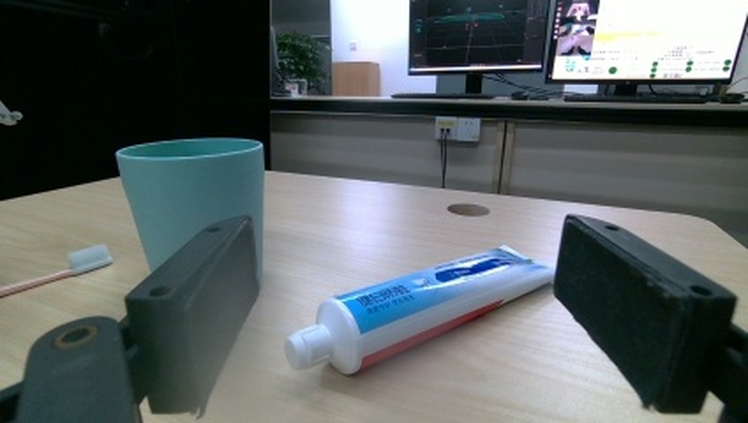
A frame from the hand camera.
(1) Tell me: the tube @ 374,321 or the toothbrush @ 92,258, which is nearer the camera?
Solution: tube
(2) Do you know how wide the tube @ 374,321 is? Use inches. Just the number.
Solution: 1.4
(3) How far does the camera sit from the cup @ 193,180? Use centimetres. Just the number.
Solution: 21.0
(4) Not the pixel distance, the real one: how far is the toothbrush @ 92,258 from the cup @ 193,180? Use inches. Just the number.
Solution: 6.5
